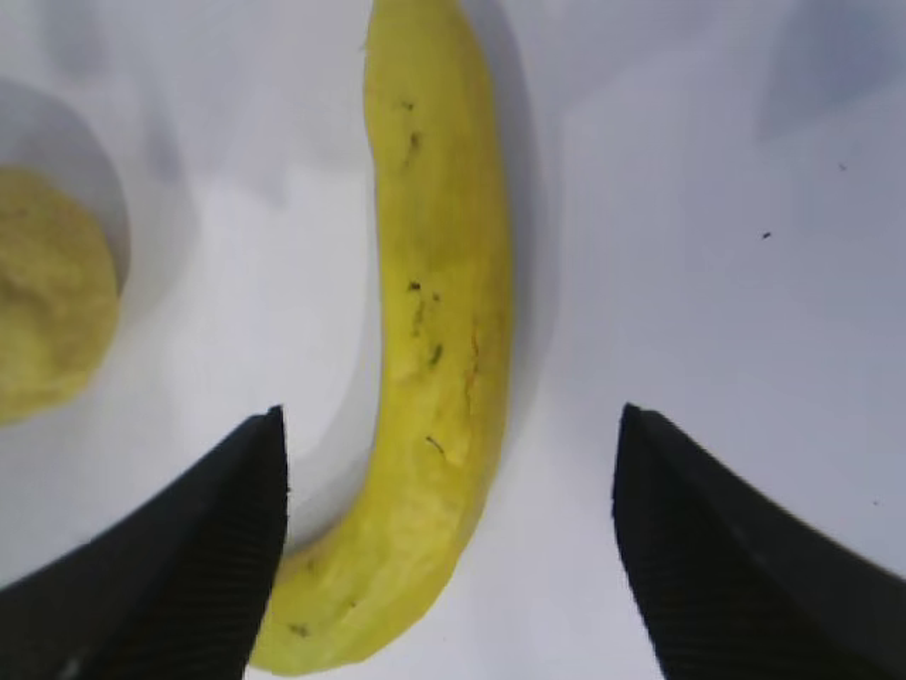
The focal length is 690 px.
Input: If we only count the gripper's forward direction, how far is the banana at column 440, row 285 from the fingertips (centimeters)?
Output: About 5.5 centimeters.
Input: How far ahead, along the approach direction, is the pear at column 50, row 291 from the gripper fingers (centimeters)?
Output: About 6.0 centimeters.
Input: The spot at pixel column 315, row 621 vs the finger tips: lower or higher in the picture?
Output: Lower.
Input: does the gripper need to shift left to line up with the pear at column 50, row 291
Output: Yep.
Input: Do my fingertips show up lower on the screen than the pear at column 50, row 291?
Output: Yep.
